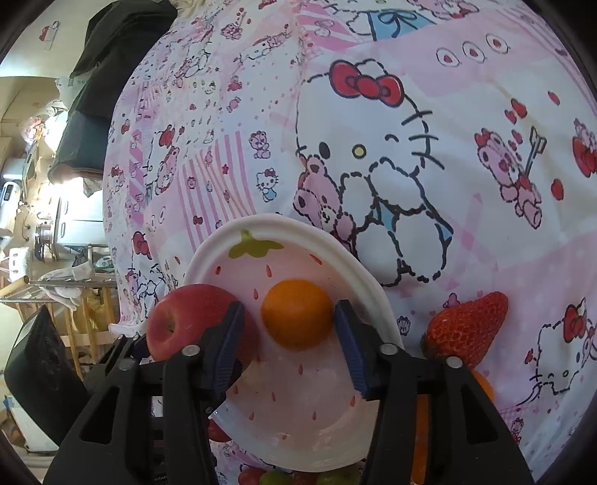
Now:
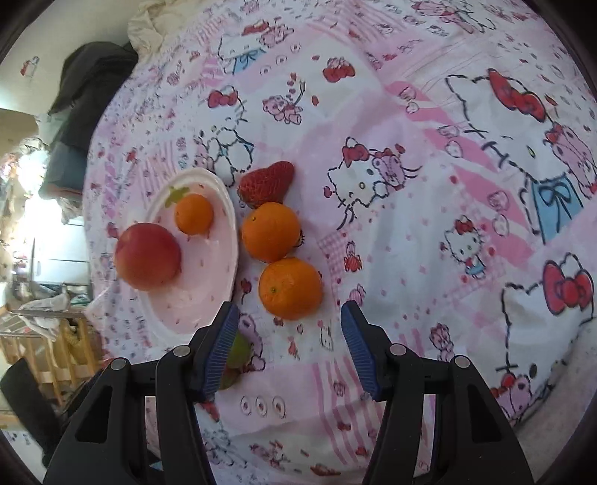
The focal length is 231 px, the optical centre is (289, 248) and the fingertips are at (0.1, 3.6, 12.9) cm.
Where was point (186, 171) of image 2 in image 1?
[280, 216]
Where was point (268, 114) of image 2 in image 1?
[489, 176]
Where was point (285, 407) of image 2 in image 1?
out of view
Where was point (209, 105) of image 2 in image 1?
[335, 87]
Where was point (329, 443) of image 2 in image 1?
out of view
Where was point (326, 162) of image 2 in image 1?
[545, 314]
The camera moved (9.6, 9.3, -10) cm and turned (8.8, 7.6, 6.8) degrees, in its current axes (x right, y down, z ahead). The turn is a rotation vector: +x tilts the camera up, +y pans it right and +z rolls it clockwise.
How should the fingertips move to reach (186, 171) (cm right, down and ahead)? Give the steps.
Match in image 1: (280, 216)
Lens distortion: too large to triangulate
Depth: about 23.4 cm
Right of the camera: about -11.8 cm
Down from the camera: about -8.8 cm
From the fingertips = (right, down, depth) - fingertips = (-11.8, -8.8, 23.4) - (0.1, 3.6, 12.9) = (-11.9, -12.4, 10.5) cm
Is that point where the fingertips would close? no
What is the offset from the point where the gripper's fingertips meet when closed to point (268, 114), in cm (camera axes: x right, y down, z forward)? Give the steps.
Match in image 1: (489, 176)
Lens distortion: too large to triangulate
Depth: about 19.0 cm
Right of the camera: about -2.0 cm
Down from the camera: about -12.6 cm
From the fingertips = (right, down, depth) - fingertips = (-2.0, -12.6, 19.0) - (0.1, 3.6, 12.9) = (-2.1, -16.2, 6.1) cm
Is that point where the fingertips would close? no
